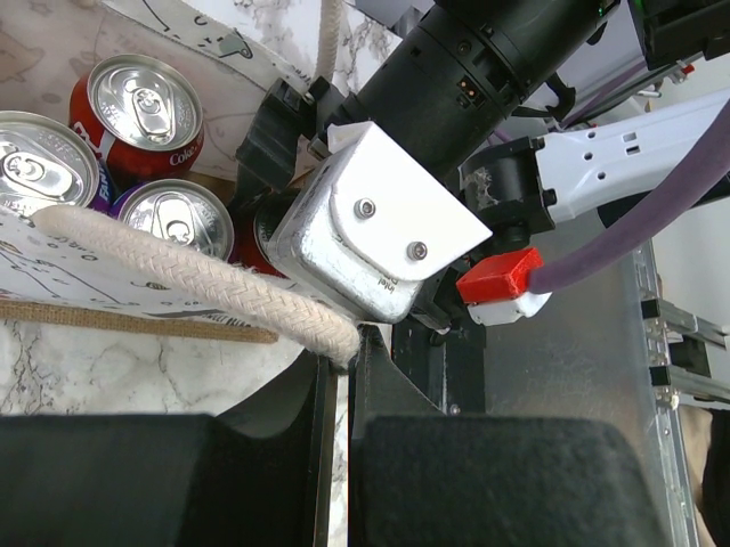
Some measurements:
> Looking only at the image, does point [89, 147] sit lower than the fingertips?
nope
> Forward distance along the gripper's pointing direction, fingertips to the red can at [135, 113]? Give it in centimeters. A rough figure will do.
13 cm
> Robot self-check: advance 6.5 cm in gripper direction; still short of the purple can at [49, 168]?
yep
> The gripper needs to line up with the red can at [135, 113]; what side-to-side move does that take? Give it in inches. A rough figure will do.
4 in left
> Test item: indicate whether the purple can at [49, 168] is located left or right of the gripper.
left
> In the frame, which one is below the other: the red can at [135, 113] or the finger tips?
the finger tips
